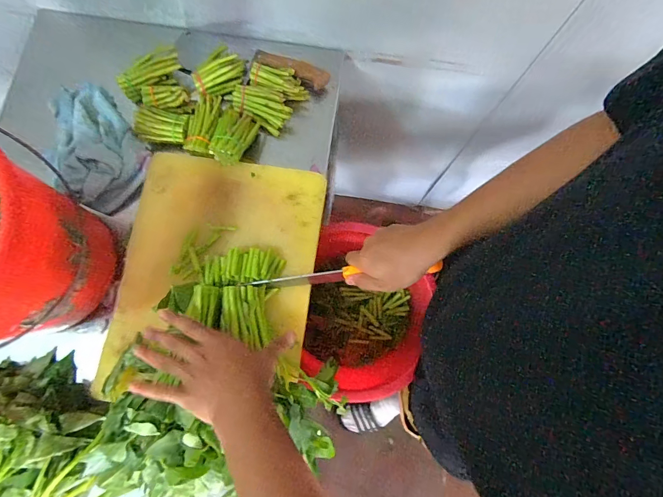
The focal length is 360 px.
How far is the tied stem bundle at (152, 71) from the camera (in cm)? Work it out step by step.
Edge pixels: (123, 93), (176, 49)
True span ~ 11.9 cm
Span in pixels = sqrt((176 - 123)**2 + (93 - 49)**2) = 69 px
Depth = focal length * true span / span in pixels = 360 * 11.9 / 69 = 62.1 cm
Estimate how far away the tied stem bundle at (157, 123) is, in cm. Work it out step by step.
Edge pixels: (133, 121), (186, 131)
True span ~ 9.2 cm
Span in pixels = sqrt((186 - 133)**2 + (131 - 121)**2) = 54 px
Depth = focal length * true span / span in pixels = 360 * 9.2 / 54 = 61.3 cm
